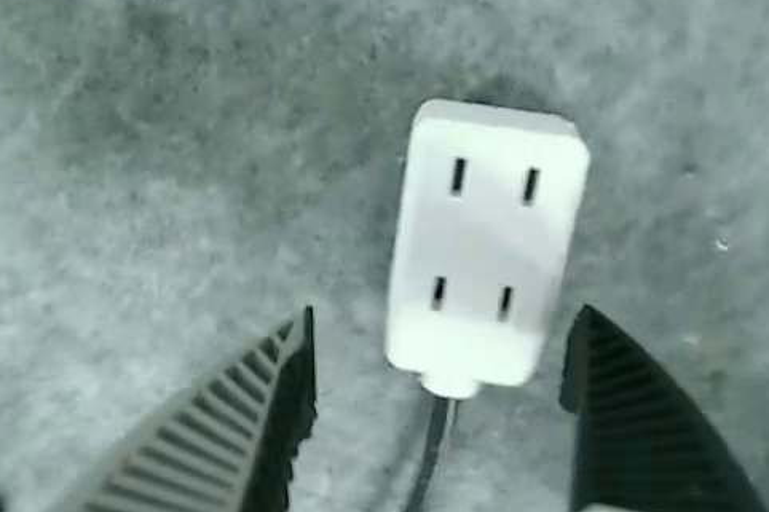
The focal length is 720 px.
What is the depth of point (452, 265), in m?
0.122
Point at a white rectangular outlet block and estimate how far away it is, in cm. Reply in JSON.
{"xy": [484, 248], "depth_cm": 12.0}
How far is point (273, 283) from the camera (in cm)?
14.0
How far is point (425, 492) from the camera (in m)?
0.155
